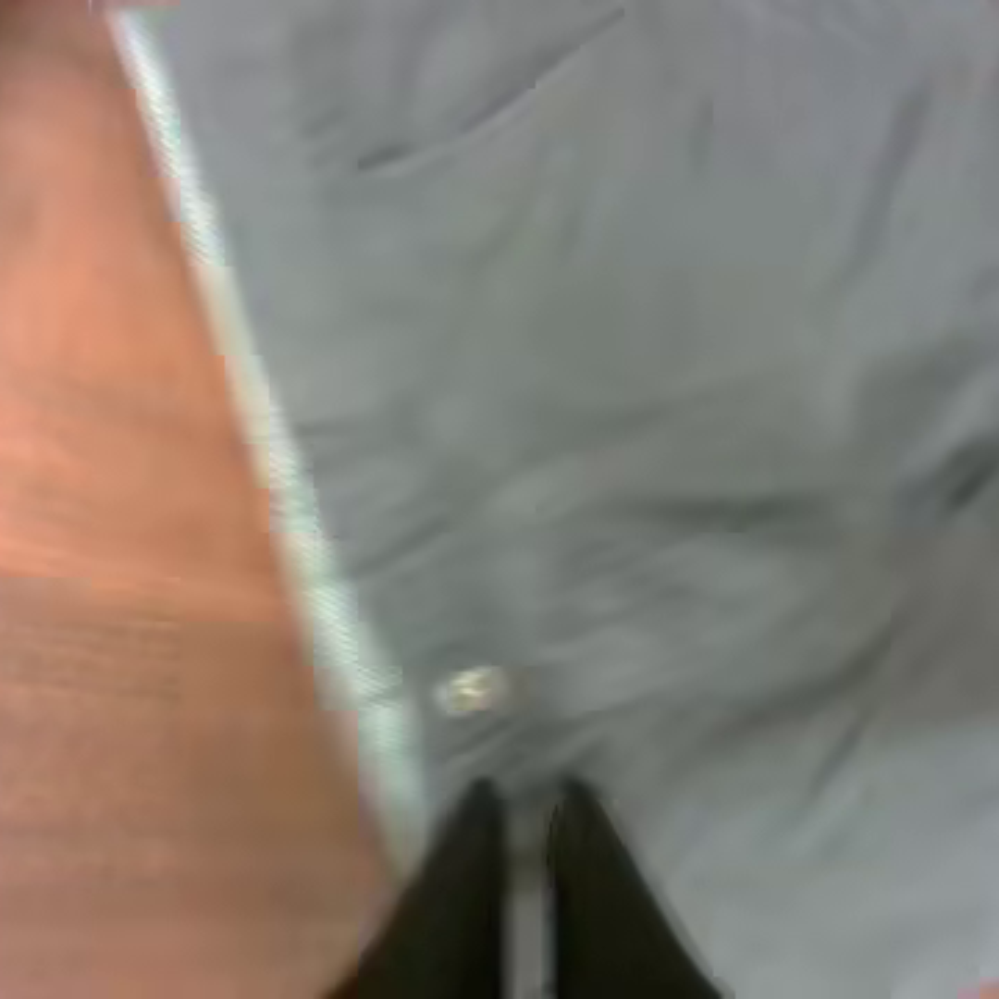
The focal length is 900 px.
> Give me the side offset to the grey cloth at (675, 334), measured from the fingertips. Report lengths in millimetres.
right by 53mm
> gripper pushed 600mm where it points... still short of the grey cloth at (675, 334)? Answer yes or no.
no
